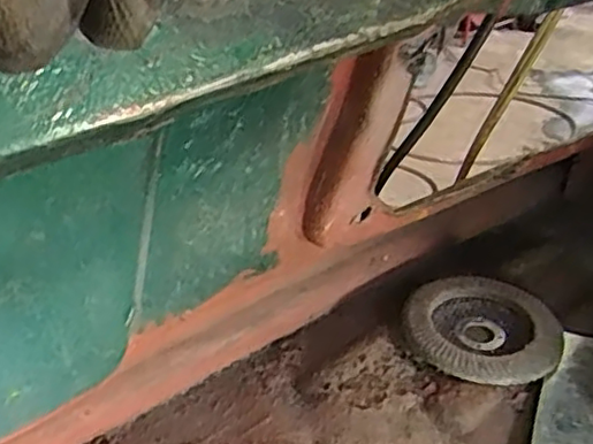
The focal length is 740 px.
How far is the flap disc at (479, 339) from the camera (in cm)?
41.0
